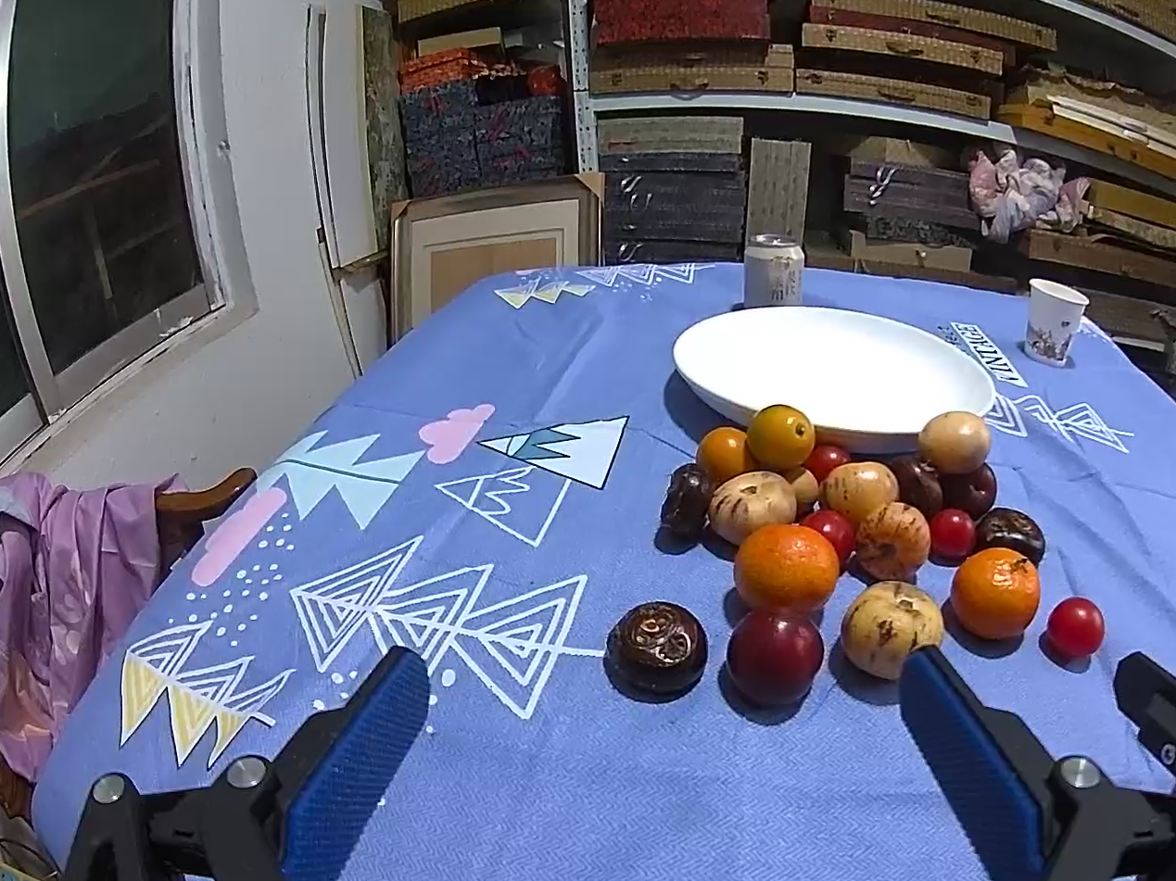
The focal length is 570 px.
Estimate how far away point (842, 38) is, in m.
1.045
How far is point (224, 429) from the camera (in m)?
1.061
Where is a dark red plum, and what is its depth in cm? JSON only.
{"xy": [776, 658], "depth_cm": 21.1}
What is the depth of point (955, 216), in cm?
127.2
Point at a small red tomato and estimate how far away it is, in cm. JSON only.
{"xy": [1075, 627], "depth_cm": 21.6}
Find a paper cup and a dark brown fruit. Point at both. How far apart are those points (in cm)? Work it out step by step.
Paper cup: pixel (1054, 321), depth ≈ 49.2 cm
Dark brown fruit: pixel (655, 650), depth ≈ 22.6 cm
Difference in the image plane ≈ 49.5 cm
Depth difference = 49.2 − 22.6 = 26.6 cm
Distance = √(difference in the image plane² + depth difference²) = √(49.5² + 26.6²) = 56.2 cm
